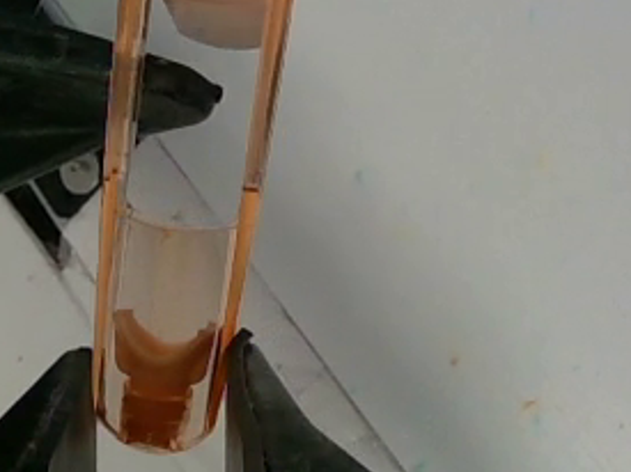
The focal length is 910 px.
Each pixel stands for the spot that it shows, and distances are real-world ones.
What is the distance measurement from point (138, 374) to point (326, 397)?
34.8 centimetres

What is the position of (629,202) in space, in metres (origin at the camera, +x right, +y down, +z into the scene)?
(0.130, -0.014, 0.397)

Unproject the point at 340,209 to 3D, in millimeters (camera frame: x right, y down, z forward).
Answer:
(11, -13, 456)

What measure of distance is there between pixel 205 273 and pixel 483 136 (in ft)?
0.98

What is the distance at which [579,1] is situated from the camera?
1.324ft

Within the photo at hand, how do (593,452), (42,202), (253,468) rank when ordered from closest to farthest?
(253,468) → (593,452) → (42,202)

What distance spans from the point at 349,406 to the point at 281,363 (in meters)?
0.04

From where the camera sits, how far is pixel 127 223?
0.461ft

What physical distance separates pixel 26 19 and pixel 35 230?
415 mm

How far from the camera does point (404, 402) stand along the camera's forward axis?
17.51 inches

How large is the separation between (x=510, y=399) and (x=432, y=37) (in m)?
0.17

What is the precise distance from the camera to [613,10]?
0.40 m

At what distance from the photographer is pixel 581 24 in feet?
1.32

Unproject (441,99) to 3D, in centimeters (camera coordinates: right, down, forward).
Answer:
(5.7, -6.3, 43.2)

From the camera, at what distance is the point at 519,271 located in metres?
0.42

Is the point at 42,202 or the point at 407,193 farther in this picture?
the point at 42,202

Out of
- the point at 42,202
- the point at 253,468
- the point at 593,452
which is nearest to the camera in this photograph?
the point at 253,468

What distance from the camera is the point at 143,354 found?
14.4 cm

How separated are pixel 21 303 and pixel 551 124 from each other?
0.34 metres

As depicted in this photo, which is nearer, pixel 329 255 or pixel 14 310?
pixel 329 255

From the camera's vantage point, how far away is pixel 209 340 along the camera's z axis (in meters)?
0.15

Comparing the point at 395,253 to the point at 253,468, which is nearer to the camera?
the point at 253,468

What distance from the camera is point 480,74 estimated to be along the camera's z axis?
423 mm
